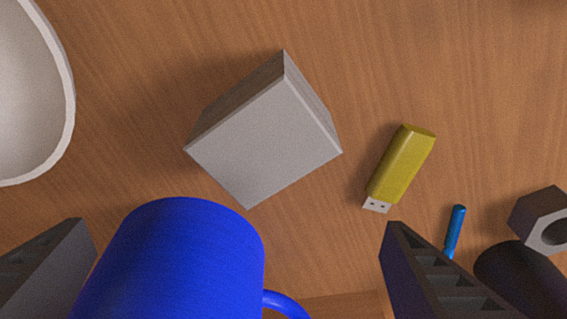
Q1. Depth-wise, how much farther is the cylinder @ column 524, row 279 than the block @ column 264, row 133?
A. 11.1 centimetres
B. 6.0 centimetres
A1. B

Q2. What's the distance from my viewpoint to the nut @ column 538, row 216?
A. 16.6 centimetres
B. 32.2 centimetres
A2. A

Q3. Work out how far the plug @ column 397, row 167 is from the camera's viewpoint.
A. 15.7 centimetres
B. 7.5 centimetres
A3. A

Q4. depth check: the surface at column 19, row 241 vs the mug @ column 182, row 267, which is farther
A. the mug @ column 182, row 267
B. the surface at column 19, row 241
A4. B

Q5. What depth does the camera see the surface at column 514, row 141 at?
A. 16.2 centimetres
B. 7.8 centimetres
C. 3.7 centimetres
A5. A

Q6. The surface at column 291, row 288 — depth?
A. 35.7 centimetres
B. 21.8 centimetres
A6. B

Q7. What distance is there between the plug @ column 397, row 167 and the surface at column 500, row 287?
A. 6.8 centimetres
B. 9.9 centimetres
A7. B

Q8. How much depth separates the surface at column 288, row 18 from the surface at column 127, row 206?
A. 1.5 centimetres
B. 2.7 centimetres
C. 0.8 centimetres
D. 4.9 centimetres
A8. D

